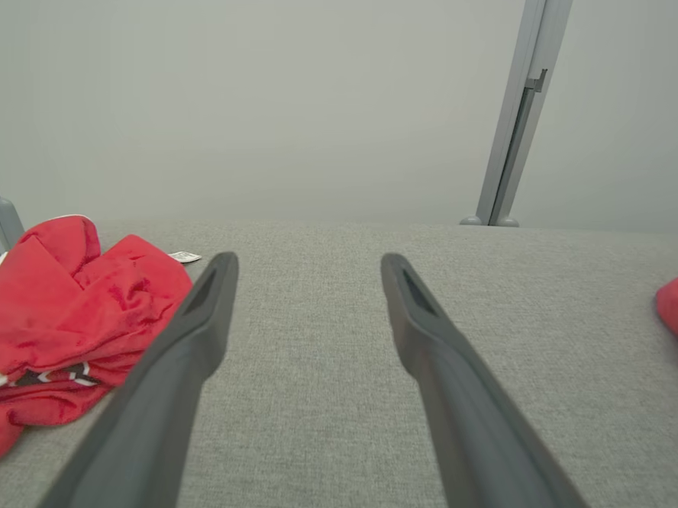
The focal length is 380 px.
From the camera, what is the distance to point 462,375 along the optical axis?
0.070 m

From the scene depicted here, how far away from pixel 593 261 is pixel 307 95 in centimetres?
46.9

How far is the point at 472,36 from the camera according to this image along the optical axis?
0.556 meters

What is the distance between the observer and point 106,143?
25.77 inches

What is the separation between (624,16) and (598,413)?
0.613m

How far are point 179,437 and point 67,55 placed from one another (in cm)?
75.9

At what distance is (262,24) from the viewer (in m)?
0.553

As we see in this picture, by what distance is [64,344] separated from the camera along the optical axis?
0.189 m

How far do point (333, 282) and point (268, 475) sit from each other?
0.155 metres

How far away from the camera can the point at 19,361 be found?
17.9cm

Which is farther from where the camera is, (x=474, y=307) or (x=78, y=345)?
(x=474, y=307)

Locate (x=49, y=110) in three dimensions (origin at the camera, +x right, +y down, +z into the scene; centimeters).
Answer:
(-52.5, -26.1, 62.4)

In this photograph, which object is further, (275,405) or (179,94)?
(179,94)

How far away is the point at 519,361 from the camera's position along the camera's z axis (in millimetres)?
240

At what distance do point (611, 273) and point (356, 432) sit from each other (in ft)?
0.913

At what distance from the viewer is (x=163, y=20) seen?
21.64 inches

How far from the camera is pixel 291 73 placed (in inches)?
23.18

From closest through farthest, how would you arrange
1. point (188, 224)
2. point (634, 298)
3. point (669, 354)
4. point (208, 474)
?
point (208, 474), point (669, 354), point (634, 298), point (188, 224)

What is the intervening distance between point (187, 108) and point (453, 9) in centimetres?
45.4

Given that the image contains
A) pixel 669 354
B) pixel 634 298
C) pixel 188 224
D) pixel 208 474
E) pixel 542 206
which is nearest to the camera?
pixel 208 474

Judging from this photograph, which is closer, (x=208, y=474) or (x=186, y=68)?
(x=208, y=474)

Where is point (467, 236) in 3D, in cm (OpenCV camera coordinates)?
(13.4, -1.8, 39.6)

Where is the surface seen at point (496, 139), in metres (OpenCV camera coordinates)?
(0.269, -0.196, 0.639)
